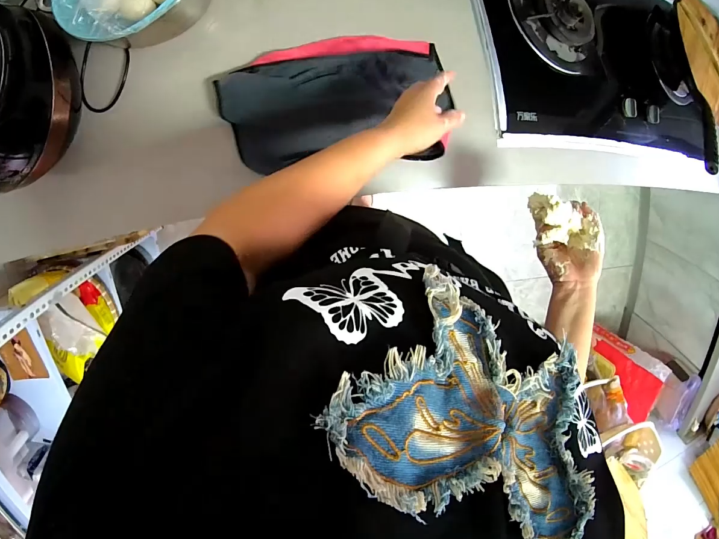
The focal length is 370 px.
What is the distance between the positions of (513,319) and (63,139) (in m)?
0.65

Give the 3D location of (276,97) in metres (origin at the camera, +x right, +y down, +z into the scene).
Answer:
(-0.114, -0.265, 0.515)

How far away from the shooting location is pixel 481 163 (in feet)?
2.03

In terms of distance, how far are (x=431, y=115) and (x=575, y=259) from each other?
0.25 m

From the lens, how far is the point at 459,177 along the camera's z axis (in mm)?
634

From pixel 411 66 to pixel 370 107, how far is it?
103mm

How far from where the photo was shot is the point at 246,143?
53.9 cm

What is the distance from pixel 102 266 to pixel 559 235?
108.7 cm

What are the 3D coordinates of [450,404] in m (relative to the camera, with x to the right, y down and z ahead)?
(0.049, 0.067, 0.176)

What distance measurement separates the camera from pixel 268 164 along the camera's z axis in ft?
1.84

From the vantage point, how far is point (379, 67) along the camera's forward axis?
1.755ft

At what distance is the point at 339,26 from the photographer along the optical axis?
54.0cm

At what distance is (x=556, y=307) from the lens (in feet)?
1.36

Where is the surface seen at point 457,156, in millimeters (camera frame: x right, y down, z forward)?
(175, -192, 601)

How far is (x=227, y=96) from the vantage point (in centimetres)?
50.0

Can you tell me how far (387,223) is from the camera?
0.35 meters
